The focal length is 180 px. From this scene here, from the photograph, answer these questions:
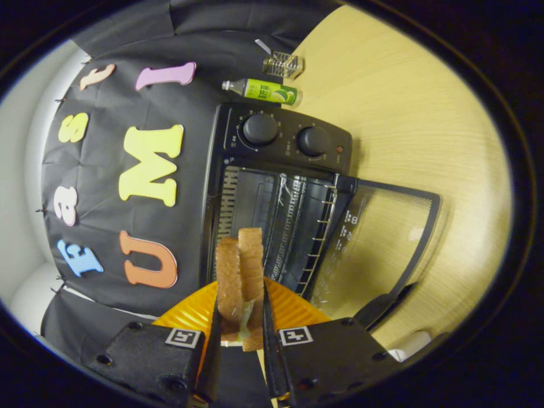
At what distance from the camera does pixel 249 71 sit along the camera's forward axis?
1.946 feet

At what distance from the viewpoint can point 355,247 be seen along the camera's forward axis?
0.704 ft

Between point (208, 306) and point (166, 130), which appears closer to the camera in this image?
point (208, 306)

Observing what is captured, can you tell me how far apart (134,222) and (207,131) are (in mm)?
515

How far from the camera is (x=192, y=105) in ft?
1.867

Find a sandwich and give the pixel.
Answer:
[242, 277]

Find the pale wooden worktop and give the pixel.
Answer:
(412,113)

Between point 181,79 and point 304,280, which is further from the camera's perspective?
point 181,79

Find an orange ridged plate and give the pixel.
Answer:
(293,309)

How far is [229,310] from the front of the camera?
83 mm

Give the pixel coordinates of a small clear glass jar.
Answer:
(281, 64)

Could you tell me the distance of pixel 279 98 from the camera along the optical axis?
1.234 feet

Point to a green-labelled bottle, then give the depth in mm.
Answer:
(262,91), 354 mm

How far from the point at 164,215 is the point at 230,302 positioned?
654 mm

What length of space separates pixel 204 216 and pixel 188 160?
0.521 m

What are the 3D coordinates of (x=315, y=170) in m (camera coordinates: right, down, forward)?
(0.053, -0.045, 0.208)

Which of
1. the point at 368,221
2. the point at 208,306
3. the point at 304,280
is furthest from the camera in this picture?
the point at 304,280

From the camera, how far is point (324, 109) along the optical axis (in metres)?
0.305

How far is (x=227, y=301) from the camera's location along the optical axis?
0.282ft

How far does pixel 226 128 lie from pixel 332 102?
23.6 cm

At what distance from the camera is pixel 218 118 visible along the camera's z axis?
0.536 ft

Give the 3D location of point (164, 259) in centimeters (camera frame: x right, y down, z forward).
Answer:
(-43.6, 26.8, 62.4)

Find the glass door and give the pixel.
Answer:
(374, 249)
